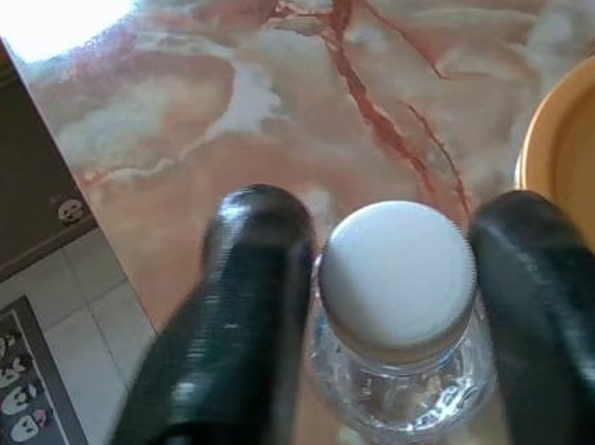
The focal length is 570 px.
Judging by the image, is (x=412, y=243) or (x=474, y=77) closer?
(x=412, y=243)

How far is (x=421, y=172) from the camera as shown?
246 mm

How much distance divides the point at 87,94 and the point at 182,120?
0.06 metres

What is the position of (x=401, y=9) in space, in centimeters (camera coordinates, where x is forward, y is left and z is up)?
(28.5, -5.5, 11.3)

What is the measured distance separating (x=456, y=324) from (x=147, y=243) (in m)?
0.18

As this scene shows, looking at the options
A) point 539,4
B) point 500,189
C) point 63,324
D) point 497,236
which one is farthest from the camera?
point 63,324

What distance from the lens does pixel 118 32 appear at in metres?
0.31

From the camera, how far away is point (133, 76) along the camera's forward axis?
0.959 feet

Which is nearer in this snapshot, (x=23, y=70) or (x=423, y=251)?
(x=423, y=251)

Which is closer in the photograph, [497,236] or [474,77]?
[497,236]

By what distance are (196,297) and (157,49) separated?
0.821 ft

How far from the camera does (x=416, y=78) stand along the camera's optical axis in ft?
0.87

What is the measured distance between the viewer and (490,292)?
91mm

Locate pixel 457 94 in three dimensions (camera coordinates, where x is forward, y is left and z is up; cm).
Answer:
(26.0, -7.6, 6.2)

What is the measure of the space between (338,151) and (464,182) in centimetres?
5.8

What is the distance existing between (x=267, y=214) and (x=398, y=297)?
0.03m

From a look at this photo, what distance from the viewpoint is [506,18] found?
0.27 m

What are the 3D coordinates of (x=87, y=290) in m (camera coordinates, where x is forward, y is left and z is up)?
(1.045, 0.371, -0.120)

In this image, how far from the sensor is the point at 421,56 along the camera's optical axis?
0.27 metres

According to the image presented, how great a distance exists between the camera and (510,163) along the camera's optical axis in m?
0.24

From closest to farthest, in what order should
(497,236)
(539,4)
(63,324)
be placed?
(497,236) → (539,4) → (63,324)

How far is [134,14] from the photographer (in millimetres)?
310

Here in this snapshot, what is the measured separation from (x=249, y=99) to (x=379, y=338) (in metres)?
0.20
